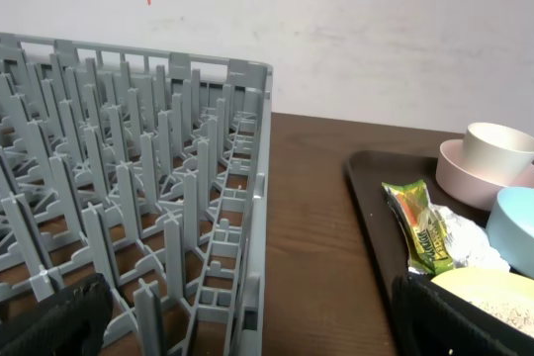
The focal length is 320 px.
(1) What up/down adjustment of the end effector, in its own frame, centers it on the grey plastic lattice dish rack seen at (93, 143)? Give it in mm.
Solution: 30 down
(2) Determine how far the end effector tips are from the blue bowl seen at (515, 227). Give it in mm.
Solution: 319
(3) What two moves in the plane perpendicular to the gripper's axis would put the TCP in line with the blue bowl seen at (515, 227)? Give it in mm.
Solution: 248 right; 99 down
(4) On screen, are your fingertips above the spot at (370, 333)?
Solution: yes
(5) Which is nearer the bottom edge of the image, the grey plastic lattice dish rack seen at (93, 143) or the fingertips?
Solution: the fingertips
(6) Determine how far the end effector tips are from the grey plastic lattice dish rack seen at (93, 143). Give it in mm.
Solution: 256
